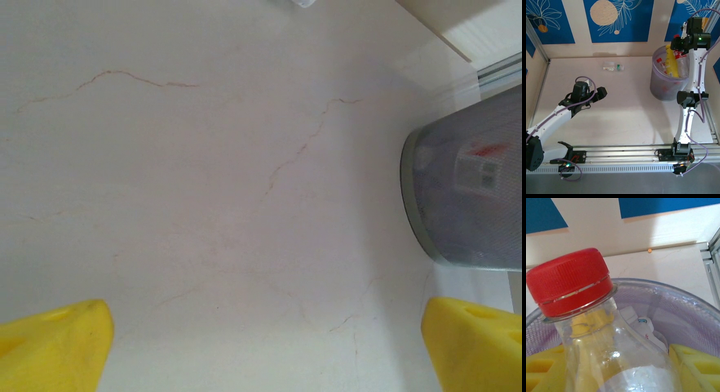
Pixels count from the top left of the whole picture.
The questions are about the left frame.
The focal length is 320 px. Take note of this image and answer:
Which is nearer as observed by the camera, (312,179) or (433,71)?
(312,179)

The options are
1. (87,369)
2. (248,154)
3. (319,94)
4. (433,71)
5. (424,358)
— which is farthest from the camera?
(433,71)

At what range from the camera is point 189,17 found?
275mm

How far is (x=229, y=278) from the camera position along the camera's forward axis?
0.829 feet

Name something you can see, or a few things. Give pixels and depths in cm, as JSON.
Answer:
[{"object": "bare table", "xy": [245, 204], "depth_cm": 27.4}, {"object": "bin", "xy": [469, 196], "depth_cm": 36.8}]

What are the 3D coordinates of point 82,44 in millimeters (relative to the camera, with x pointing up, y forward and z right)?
(104, 219, -124)

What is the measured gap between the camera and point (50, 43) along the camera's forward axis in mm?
207

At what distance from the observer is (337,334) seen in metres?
0.31

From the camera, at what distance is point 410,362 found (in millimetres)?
369

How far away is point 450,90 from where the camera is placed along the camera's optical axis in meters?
0.58

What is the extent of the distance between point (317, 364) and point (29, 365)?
27.2cm

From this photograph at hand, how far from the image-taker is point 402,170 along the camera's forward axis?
1.392 feet

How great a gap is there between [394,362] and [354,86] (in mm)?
327

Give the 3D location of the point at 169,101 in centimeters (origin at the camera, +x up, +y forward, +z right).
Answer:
(7.4, 24.9, -7.2)

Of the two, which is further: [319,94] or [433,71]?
[433,71]

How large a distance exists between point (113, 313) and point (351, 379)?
236 mm

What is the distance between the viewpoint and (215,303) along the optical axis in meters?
0.24

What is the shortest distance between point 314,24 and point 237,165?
0.718ft
